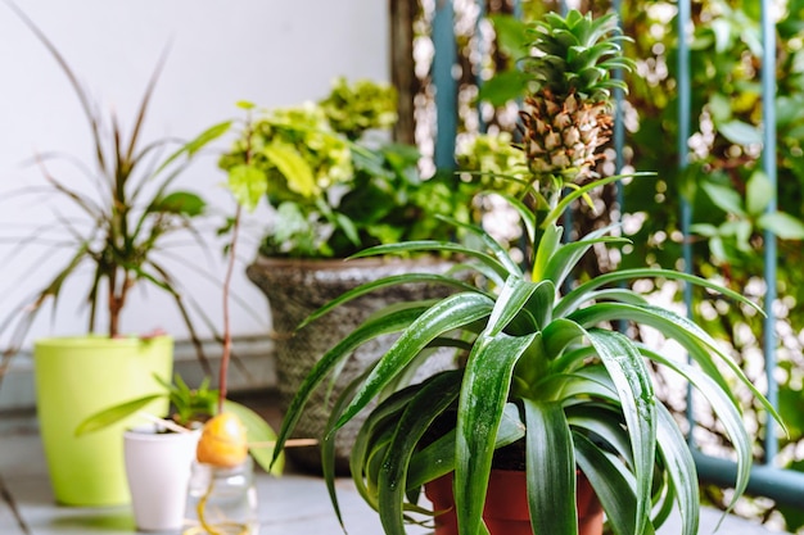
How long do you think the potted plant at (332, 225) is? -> Estimated 0.45 metres.
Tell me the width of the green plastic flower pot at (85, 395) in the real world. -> 0.14 metres or so.
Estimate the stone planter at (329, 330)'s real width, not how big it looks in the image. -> Just about 0.25 metres.
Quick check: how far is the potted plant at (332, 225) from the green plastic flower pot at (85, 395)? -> About 0.34 metres, straight-line.
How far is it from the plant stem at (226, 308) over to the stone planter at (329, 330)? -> 0.17 metres
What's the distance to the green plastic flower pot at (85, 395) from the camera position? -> The depth is 1.42 metres.
